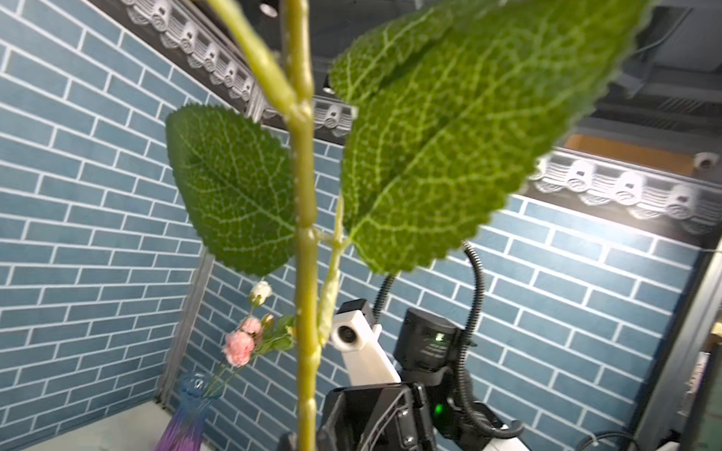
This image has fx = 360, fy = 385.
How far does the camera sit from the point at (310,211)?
7.7 centimetres, roughly.
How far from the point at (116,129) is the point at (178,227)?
It comes to 29.9 centimetres.
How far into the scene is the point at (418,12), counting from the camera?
Estimated at 7.5 centimetres.
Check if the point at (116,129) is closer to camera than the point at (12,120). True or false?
false
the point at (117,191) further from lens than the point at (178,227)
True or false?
false
